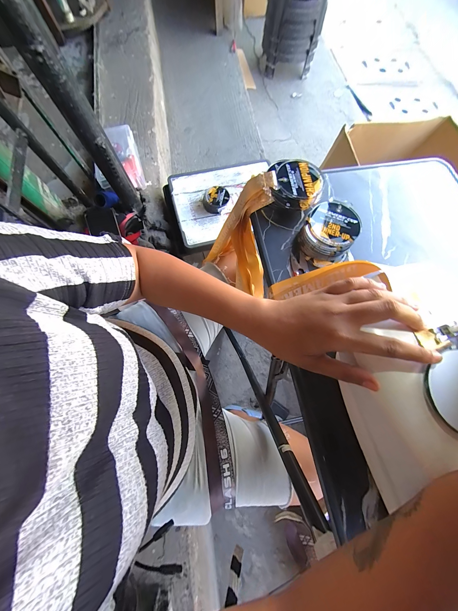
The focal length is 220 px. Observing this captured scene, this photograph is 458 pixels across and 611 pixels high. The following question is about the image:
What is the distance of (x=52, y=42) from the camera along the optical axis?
37.6cm

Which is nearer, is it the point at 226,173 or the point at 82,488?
the point at 82,488

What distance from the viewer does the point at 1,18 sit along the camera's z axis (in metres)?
0.305

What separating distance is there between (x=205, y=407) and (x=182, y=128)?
48.62 inches

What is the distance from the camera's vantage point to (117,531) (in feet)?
0.503

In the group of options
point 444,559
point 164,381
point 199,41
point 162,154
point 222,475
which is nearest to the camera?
point 444,559

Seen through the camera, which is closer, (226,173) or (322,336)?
(322,336)

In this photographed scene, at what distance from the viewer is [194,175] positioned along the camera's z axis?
2.414ft

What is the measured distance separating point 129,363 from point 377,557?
0.810 feet

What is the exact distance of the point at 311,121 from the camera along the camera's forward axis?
1348 mm

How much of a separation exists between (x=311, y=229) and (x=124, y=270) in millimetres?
260

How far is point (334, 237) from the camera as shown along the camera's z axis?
0.307m

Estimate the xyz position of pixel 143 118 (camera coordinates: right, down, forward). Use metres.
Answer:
(-0.333, -0.726, 0.845)

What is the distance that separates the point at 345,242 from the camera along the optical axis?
1.001ft

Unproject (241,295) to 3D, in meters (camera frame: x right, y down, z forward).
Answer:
(0.015, -0.012, 0.259)

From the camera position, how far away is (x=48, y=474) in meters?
0.138

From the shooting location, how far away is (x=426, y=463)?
0.606ft

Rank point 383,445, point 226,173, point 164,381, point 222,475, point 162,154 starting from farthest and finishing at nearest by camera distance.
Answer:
point 162,154 > point 226,173 > point 222,475 > point 164,381 > point 383,445

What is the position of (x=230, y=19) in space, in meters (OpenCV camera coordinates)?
(0.009, -1.467, 1.116)

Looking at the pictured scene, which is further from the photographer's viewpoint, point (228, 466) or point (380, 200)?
point (228, 466)

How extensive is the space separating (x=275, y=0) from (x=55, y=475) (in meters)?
1.933

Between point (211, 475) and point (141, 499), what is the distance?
0.299 m

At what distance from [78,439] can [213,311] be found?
17.7 cm
